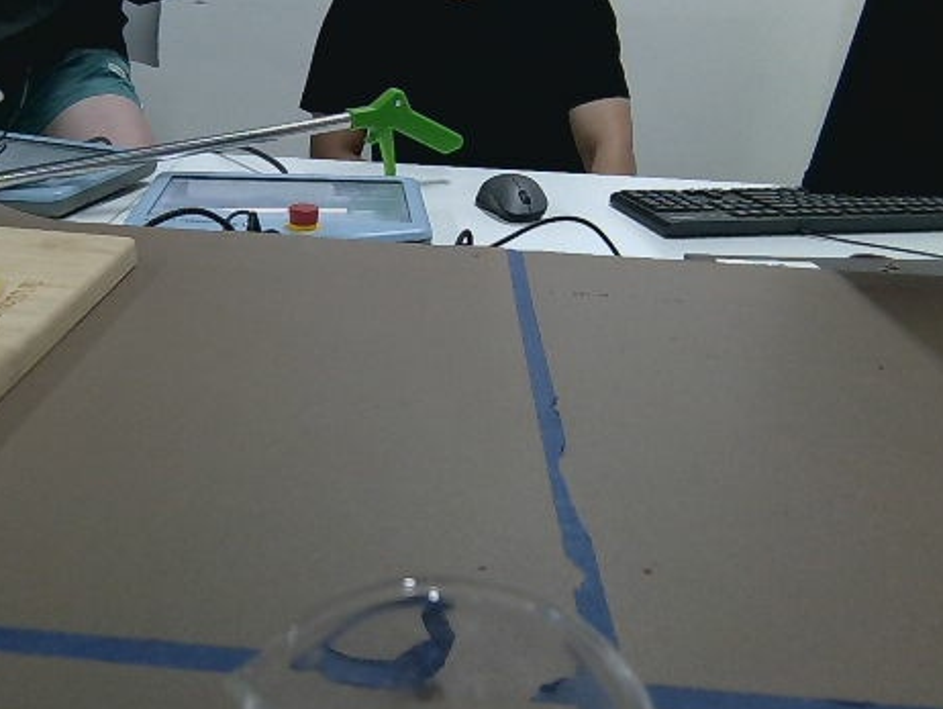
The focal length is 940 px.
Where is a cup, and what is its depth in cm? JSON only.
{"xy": [431, 693], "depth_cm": 26.0}
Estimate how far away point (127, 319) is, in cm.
49.5
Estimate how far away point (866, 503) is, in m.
0.359
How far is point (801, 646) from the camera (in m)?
0.284
